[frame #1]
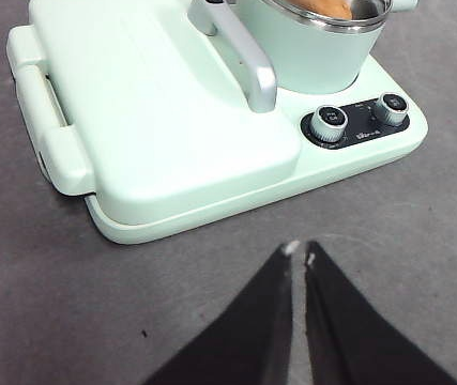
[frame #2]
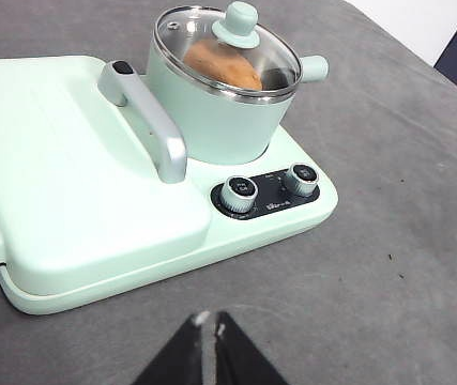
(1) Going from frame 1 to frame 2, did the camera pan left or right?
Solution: right
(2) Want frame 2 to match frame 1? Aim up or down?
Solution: down
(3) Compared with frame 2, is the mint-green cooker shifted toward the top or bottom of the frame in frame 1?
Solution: top
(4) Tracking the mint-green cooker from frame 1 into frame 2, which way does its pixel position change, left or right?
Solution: left
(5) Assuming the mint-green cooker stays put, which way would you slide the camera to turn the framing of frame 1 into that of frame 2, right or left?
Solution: right
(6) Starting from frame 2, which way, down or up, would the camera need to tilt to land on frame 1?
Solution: down
